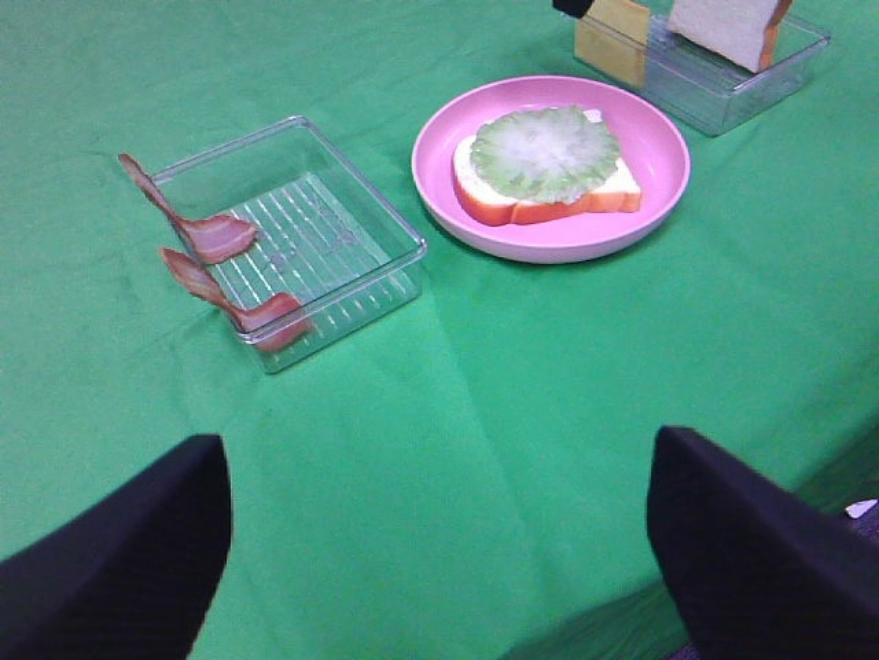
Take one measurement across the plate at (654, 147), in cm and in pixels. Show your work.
True span ≈ 20.7 cm
Opposite edges: (412, 169), (688, 169)
Span in pixels = 688 - 412 = 276 px
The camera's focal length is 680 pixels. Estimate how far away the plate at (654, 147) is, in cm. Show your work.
Distance from the camera = focal length * true span / span in pixels = 680 * 20.7 / 276 = 51.0 cm
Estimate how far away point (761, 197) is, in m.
0.52
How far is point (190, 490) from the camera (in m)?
0.10
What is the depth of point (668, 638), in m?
0.39
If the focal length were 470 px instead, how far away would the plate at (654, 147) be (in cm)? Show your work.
Distance from the camera = focal length * true span / span in pixels = 470 * 20.7 / 276 = 35.2 cm
